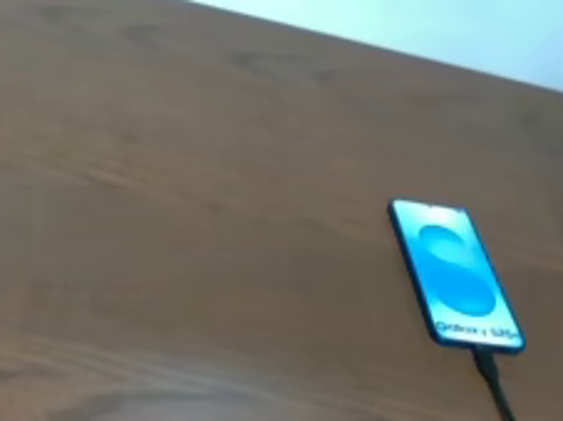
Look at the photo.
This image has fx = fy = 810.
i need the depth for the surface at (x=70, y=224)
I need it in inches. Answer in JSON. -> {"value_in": 22.4}
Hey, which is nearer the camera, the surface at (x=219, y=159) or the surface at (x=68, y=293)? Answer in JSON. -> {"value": "surface at (x=68, y=293)"}
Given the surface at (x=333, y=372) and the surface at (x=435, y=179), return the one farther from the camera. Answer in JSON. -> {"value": "surface at (x=435, y=179)"}
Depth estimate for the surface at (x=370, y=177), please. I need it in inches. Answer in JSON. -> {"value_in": 29.4}
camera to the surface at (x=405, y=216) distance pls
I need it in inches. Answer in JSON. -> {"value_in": 27.6}
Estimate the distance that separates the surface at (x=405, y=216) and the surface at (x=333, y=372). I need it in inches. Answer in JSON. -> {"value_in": 7.7}
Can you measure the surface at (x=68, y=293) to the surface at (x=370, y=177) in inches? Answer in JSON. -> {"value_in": 12.8}
